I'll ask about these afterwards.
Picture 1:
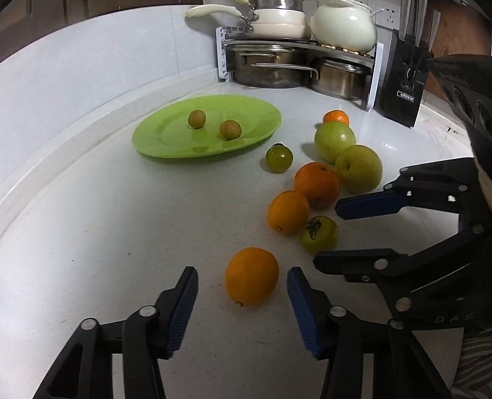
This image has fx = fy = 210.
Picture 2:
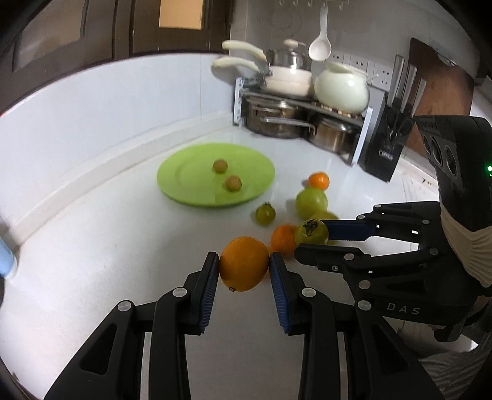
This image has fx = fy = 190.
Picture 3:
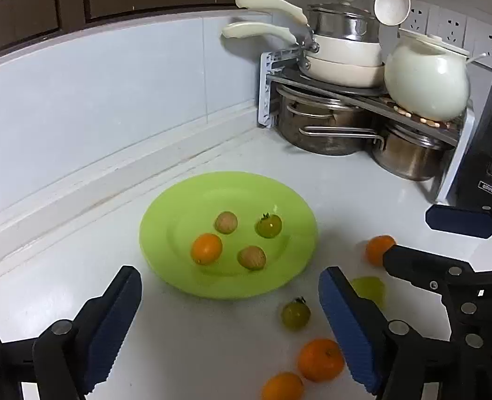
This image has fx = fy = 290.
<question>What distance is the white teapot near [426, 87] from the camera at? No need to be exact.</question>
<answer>34 centimetres</answer>
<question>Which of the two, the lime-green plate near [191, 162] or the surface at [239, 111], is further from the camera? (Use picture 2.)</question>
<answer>The surface at [239, 111]</answer>
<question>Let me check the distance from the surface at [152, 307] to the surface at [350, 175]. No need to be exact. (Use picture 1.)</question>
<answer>18 centimetres</answer>
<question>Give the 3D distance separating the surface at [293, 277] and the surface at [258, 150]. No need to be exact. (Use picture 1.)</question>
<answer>18 centimetres</answer>
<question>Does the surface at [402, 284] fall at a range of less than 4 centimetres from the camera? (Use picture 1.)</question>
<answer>No</answer>
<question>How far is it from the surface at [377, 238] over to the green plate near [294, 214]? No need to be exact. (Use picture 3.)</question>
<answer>12 centimetres</answer>
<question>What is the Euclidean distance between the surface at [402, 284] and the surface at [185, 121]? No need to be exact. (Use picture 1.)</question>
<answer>35 centimetres</answer>
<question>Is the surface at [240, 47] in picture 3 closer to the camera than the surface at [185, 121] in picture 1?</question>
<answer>No</answer>
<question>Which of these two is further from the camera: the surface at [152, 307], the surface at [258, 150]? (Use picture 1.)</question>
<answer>The surface at [258, 150]</answer>
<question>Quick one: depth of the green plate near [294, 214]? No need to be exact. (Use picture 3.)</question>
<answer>38 centimetres</answer>
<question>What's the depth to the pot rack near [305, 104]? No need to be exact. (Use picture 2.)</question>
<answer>42 centimetres</answer>
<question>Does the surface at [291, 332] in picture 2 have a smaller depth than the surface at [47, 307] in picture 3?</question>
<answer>Yes</answer>
